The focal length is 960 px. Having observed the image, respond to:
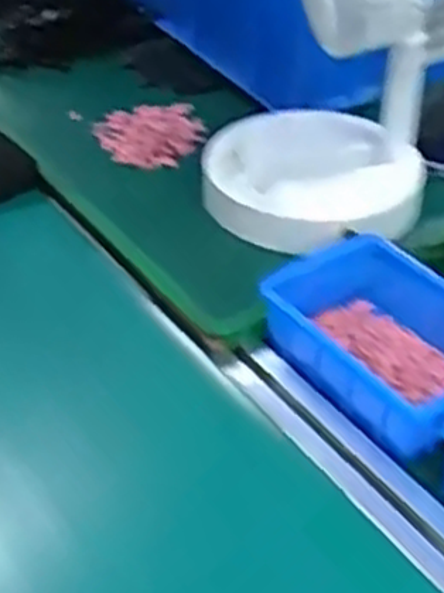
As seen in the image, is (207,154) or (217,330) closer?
(217,330)

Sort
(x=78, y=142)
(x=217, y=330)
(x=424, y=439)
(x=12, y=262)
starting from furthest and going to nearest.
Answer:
(x=78, y=142), (x=12, y=262), (x=217, y=330), (x=424, y=439)

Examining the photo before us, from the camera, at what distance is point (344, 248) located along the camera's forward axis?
61.9 centimetres

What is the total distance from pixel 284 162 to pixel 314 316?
0.145 m

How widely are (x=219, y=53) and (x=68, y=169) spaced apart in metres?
0.187

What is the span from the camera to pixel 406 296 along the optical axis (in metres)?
0.627

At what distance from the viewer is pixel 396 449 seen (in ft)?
1.829

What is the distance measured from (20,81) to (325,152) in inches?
12.10

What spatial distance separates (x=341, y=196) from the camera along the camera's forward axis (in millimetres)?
709

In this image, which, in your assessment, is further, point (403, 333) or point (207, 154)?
point (207, 154)

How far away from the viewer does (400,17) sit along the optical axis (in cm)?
60.4

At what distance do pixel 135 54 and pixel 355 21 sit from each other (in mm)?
356

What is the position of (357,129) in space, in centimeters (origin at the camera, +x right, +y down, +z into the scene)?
(9.9, -12.3, 73.2)

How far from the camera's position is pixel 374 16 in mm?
576

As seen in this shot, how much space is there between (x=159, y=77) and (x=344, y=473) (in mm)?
459

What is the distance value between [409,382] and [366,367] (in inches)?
1.06

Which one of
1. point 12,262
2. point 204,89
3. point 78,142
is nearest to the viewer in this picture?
point 12,262

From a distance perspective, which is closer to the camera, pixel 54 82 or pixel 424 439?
pixel 424 439

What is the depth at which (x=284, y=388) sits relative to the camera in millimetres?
603

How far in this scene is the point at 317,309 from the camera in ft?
2.098

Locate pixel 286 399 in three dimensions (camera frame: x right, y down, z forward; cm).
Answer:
(3.9, 6.4, 59.9)

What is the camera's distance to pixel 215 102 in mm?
882

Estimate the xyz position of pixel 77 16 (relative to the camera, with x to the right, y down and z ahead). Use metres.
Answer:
(-0.129, -0.248, 0.853)
